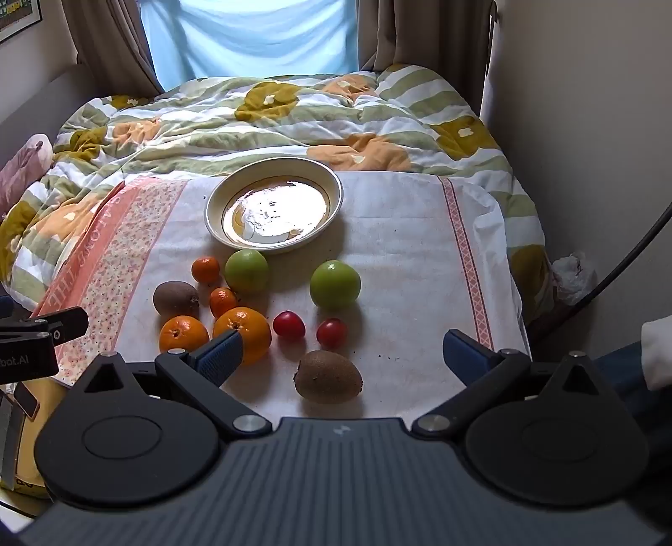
Question: Which one is farther, camera-wise: the white cloth at <402, 234> or pixel <255, 352>?
Answer: The white cloth at <402, 234>.

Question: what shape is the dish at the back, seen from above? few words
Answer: round and shallow

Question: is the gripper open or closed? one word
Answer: Open

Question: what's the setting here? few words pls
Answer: a bedroom, on a bed

